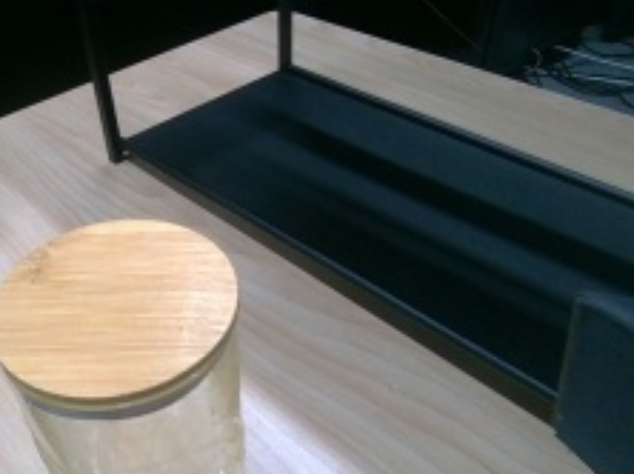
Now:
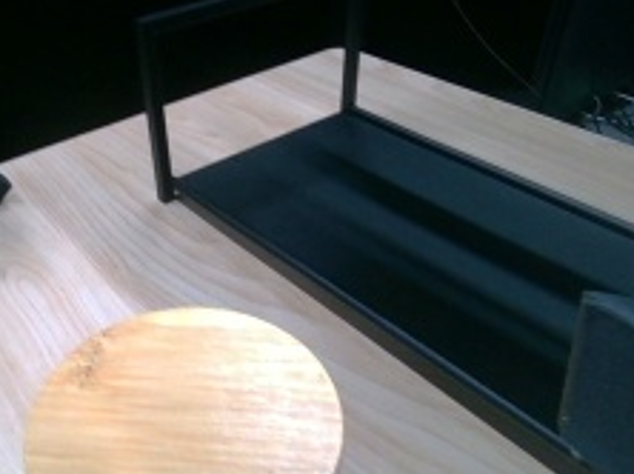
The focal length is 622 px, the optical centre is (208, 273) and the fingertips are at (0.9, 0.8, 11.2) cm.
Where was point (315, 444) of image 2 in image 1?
[215, 307]
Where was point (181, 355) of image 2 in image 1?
[112, 254]
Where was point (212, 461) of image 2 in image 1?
[138, 324]
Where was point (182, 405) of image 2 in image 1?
[113, 289]
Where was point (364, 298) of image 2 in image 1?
[303, 237]
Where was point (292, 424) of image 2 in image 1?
[199, 295]
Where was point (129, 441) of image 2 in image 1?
[72, 316]
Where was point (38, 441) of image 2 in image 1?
[0, 322]
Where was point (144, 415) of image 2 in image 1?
[83, 298]
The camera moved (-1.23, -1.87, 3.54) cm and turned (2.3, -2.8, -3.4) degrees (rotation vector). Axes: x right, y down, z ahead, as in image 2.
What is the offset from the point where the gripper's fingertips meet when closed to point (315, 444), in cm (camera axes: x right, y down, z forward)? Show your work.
Match in image 1: (215, 307)
Lens distortion: small
Corrected for the turn = (215, 307) rotated by (-2.3, 2.8, 3.4) degrees = (243, 333)
Parallax in y = 333 - 444 = -111 px
Pixels from centre = 333 - 273 = 60 px
Depth = (focal length * move down - pixels from centre * move ahead) / parallax = (622 * (-1.87) - 60 * 3.54) / (-111) = (-1163.14 - 212.4) / (-111) = -1375.54 / (-111) = 12.4 cm
Right of the camera = (x - centre x) * depth / focal length = (315 - 208) * 12.4 / 622 = 2.1 cm
Down from the camera = (y - centre y) * depth / focal length = (444 - 273) * 12.4 / 622 = 3.4 cm
From the fingertips = (right, down, depth) - fingertips = (2.1, 3.4, 12.4) - (0.9, 0.8, 11.2) = (1.2, 2.6, 1.2) cm
Between the fingers? no
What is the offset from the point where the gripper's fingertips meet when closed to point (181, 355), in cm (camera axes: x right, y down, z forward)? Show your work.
Match in image 1: (112, 254)
Lens distortion: small
Corrected for the turn = (112, 254) rotated by (-2.3, 2.8, 3.4) degrees = (143, 274)
Parallax in y = 274 - 355 = -81 px
Pixels from centre = 274 - 273 = 1 px
Depth = (focal length * move down - pixels from centre * move ahead) / parallax = (622 * (-1.87) - 1 * 3.54) / (-81) = (-1163.14 - 3.54) / (-81) = -1166.68 / (-81) = 14.4 cm
Right of the camera = (x - centre x) * depth / focal length = (181 - 208) * 14.4 / 622 = -0.6 cm
Down from the camera = (y - centre y) * depth / focal length = (355 - 273) * 14.4 / 622 = 1.9 cm
From the fingertips = (right, down, depth) - fingertips = (-0.6, 1.9, 14.4) - (0.9, 0.8, 11.2) = (-1.5, 1.1, 3.2) cm
Between the fingers? no
